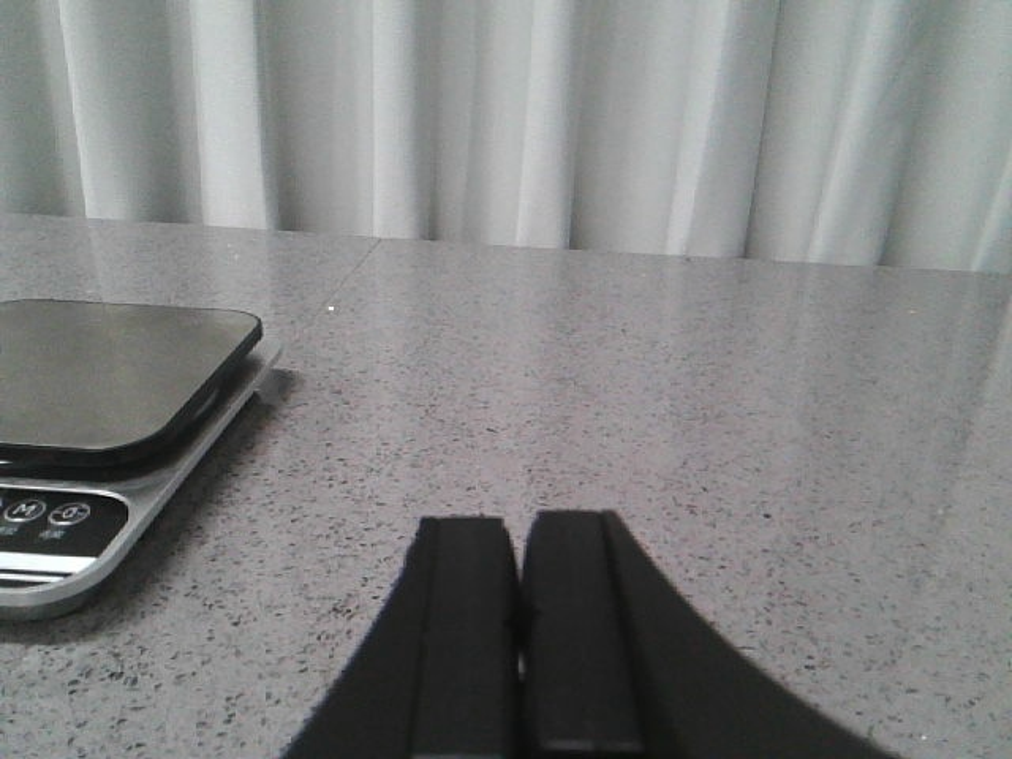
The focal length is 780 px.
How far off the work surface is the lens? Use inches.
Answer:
6.7 inches
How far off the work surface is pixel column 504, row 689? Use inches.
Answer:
4.6 inches
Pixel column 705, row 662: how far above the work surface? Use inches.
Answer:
4.7 inches
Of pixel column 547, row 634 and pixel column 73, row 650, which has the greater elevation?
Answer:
pixel column 547, row 634
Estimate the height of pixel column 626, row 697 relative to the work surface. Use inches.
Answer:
4.5 inches
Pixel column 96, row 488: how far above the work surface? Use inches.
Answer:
0.9 inches
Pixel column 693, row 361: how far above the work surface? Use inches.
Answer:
0.0 inches
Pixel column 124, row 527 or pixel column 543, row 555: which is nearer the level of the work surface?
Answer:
pixel column 124, row 527
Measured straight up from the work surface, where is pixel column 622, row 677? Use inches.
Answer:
4.5 inches
